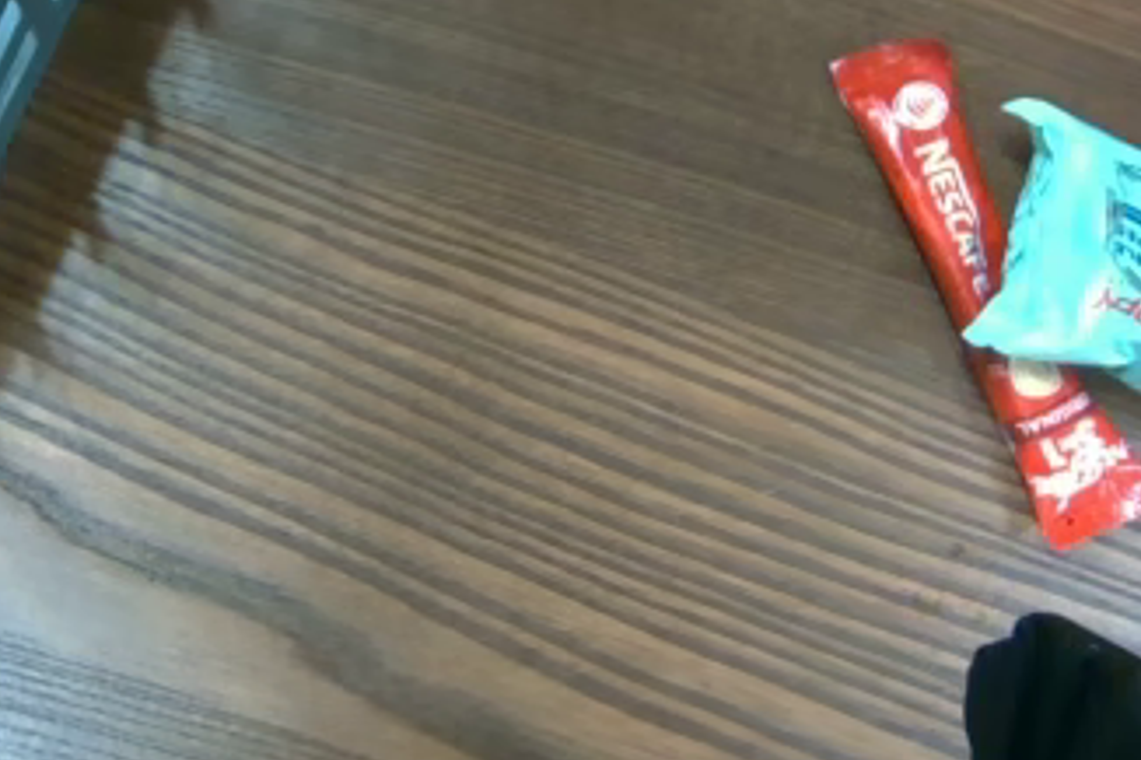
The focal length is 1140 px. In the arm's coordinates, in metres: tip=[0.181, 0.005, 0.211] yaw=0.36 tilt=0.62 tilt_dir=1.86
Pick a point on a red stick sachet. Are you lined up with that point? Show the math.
Red stick sachet: at (1090, 481)
Spot straight below the gripper: (414, 522)
Offset right in the image ≈ 0.190 m
Offset up in the image ≈ 0.013 m
Image right, in the arm's axes = (cos(yaw), sin(yaw)) = (cos(0.36), sin(0.36)) = (0.936, 0.352)
Image up, in the arm's axes = (-sin(yaw), cos(yaw)) = (-0.352, 0.936)
Move = offset right * image right + offset up * image up = 0.190 * (0.936, 0.352) + 0.013 * (-0.352, 0.936) = (0.173, 0.079) m
Target = tip + move = (0.181, 0.005) + (0.173, 0.079) = (0.354, 0.084) m
Distance to move = sqrt(0.173^2 + 0.079^2) = 0.190 m
Lined up (within 0.02 m)? 0.190 >= 0.02, so no
